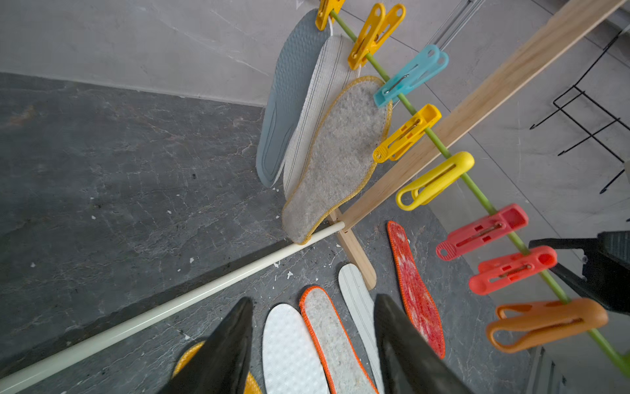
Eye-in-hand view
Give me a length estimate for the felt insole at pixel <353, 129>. Roughly 20.4 cm.
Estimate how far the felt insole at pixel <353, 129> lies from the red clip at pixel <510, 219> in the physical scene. Roughly 13.2 cm.
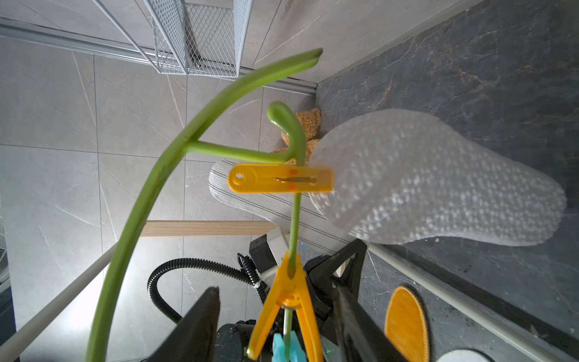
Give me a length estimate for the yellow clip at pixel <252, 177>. Roughly 5.3 cm.
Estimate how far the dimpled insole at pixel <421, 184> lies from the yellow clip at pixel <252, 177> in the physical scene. Roughly 9.9 cm.
